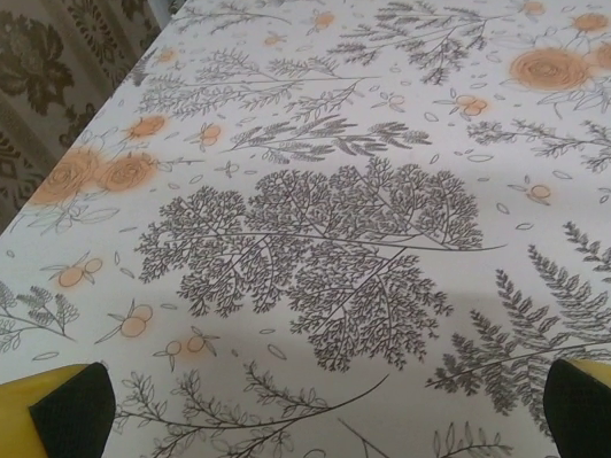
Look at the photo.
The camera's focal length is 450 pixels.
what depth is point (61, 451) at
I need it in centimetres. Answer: 7.9 centimetres
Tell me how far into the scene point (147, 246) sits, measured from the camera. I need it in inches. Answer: 8.5 inches
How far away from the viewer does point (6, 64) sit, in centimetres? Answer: 30.3 centimetres
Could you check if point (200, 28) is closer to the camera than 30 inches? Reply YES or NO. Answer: YES
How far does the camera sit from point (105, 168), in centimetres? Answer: 25.8 centimetres
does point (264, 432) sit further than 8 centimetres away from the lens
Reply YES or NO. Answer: YES
